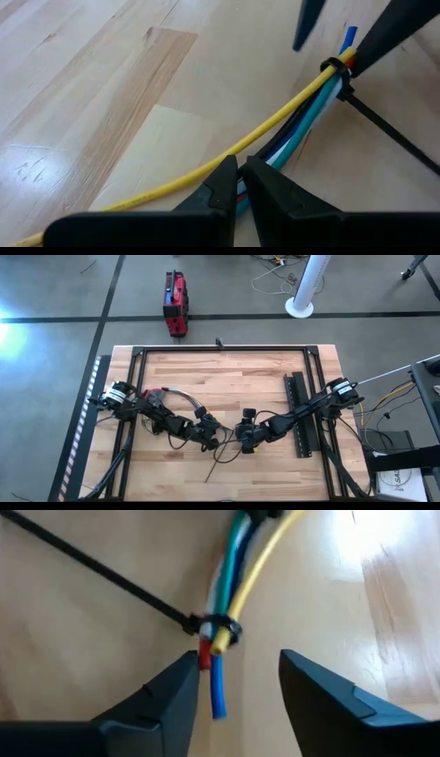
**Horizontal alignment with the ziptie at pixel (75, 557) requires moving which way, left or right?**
left

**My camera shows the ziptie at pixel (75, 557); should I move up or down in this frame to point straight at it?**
up

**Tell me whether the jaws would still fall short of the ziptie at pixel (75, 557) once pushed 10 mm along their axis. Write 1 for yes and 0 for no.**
1

